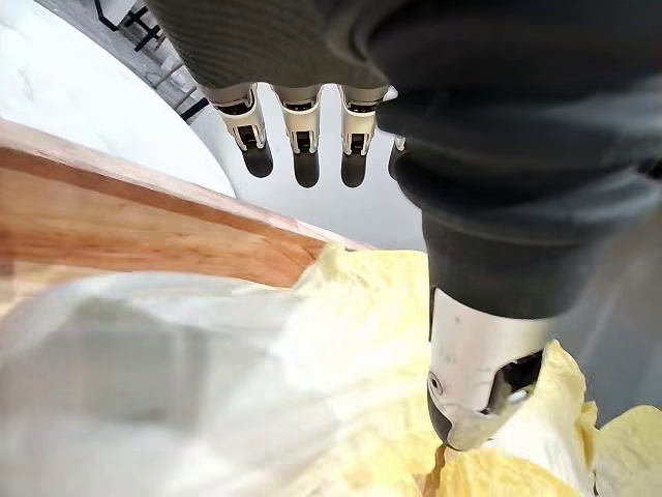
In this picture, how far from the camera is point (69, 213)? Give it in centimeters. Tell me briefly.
12.5 cm, roughly.
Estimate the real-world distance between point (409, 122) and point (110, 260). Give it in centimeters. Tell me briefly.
approx 15.5 cm
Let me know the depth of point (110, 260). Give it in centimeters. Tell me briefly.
Around 14.9 cm.
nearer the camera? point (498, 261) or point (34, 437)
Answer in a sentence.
I'd say point (498, 261).
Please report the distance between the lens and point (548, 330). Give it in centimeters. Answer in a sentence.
It's 7.2 cm away.
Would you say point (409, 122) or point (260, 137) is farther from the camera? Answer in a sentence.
It would be point (260, 137).
